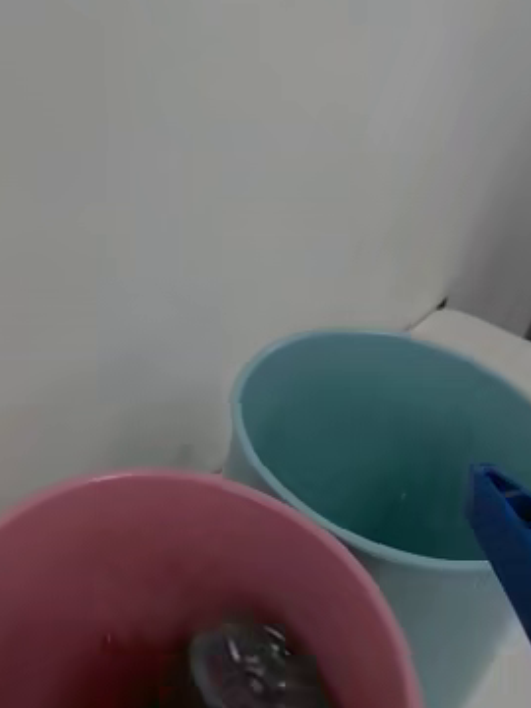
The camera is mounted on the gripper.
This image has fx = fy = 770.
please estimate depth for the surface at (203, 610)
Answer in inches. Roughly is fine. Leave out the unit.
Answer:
14
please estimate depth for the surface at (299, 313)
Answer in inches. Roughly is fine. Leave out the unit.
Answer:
25
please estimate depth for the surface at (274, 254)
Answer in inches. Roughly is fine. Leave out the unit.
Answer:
22
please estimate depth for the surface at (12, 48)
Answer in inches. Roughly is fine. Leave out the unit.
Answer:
12
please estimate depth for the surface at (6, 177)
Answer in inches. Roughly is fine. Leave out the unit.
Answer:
13
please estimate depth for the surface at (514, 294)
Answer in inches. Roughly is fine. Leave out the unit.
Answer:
49
